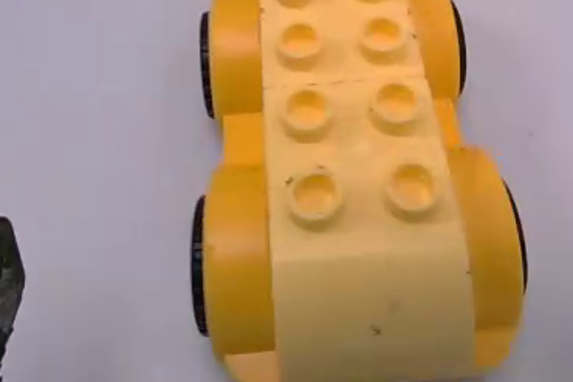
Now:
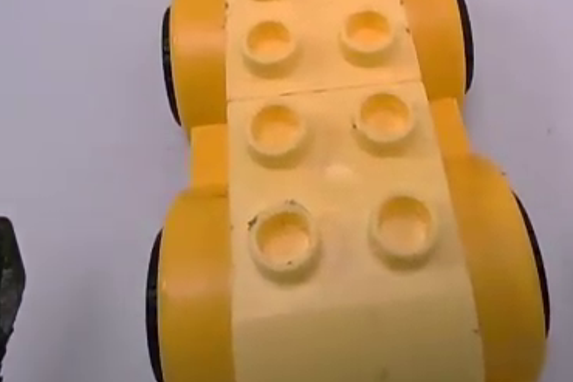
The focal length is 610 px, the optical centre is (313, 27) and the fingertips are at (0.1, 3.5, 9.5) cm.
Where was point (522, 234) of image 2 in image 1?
[507, 208]
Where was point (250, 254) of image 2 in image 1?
[286, 208]
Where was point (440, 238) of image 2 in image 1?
[440, 197]
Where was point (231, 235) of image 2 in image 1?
[268, 195]
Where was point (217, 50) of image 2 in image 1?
[252, 47]
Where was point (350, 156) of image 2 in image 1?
[367, 133]
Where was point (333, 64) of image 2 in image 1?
[353, 60]
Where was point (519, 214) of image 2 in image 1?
[504, 191]
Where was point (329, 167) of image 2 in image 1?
[350, 142]
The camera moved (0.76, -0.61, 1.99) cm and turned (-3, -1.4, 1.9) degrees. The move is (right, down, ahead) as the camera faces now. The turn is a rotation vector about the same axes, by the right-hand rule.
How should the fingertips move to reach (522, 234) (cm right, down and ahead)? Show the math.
In image 1: (507, 208)
Lens distortion: small
Corrected for the turn = (507, 208) rotated by (3, 1.4, -1.9) degrees = (526, 168)
Shift in y = 168 - 234 = -66 px
Pixels from centre = 168 - 27 = 141 px
Depth = (focal length * move down - pixels from centre * move ahead) / shift = (610 * (-0.61) - 141 * 1.99) / (-66) = (-372.1 - 280.59) / (-66) = -652.69 / (-66) = 9.9 cm
Right of the camera = (x - centre x) * depth / focal length = (522 - 313) * 9.9 / 610 = 3.4 cm
Down from the camera = (y - centre y) * depth / focal length = (234 - 27) * 9.9 / 610 = 3.4 cm
Offset = (right, down, depth) - fingertips = (3.4, 3.4, 9.9) - (0.1, 3.5, 9.5) = (3.3, -0.1, 0.4) cm
If I closed now, would that point be between the fingertips? maybe
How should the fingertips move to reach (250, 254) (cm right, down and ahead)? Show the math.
In image 1: (286, 208)
Lens distortion: small
Corrected for the turn = (286, 208) rotated by (3, 1.4, -1.9) degrees = (307, 174)
Shift in y = 174 - 254 = -80 px
Pixels from centre = 174 - 27 = 147 px
Depth = (focal length * move down - pixels from centre * move ahead) / shift = (610 * (-0.61) - 147 * 1.99) / (-80) = (-372.1 - 292.53) / (-80) = -664.63 / (-80) = 8.3 cm
Right of the camera = (x - centre x) * depth / focal length = (250 - 313) * 8.3 / 610 = -0.9 cm
Down from the camera = (y - centre y) * depth / focal length = (254 - 27) * 8.3 / 610 = 3.1 cm
Offset = (right, down, depth) - fingertips = (-0.9, 3.1, 8.3) - (0.1, 3.5, 9.5) = (-1.0, -0.4, -1.2) cm
If I closed now, would that point be between the fingertips? yes
